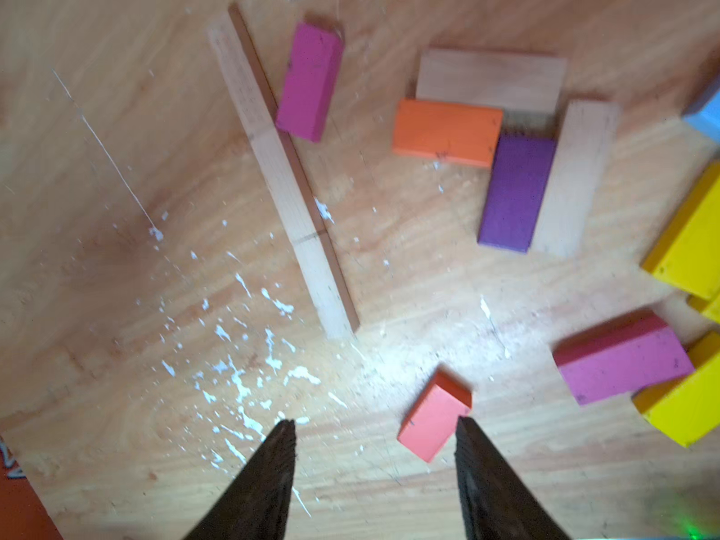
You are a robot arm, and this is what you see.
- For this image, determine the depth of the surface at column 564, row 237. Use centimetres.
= 16.4
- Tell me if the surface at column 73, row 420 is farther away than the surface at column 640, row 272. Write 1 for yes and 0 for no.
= 1
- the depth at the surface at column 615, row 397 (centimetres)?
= 18.8
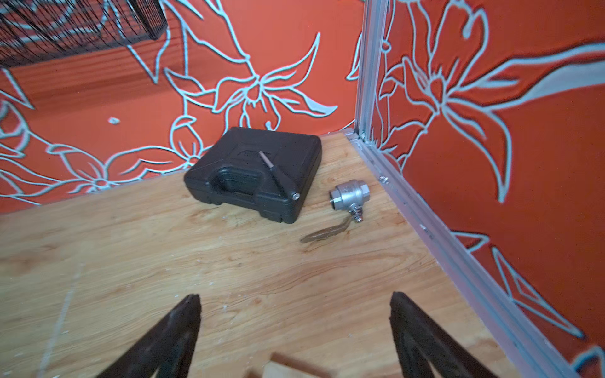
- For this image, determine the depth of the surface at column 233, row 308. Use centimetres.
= 29.6
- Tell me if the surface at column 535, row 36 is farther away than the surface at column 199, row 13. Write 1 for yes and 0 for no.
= 0
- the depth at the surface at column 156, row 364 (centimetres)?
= 6.7
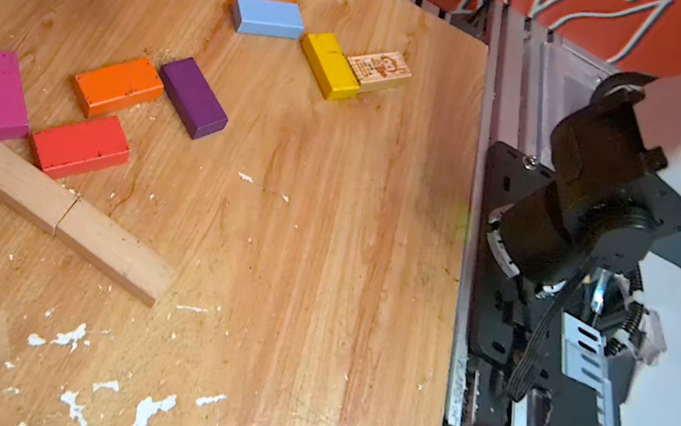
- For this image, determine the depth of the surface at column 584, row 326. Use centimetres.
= 52.8
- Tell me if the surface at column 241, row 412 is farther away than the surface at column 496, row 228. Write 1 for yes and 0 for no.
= 0
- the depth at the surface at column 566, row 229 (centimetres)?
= 45.2
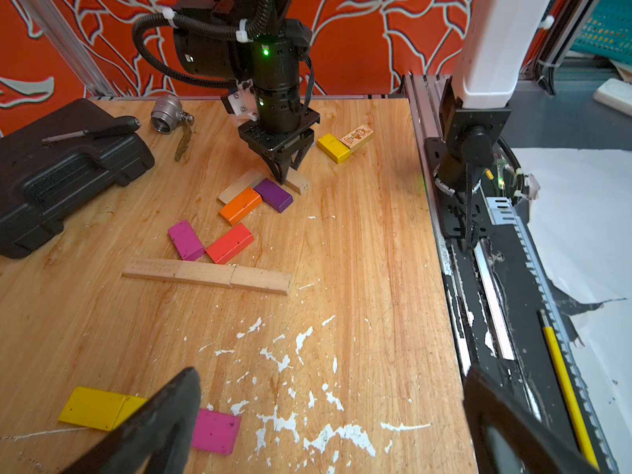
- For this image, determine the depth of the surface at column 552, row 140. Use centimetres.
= 45.5
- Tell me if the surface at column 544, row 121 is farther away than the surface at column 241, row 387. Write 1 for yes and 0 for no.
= 1
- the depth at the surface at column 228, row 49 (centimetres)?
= 27.1
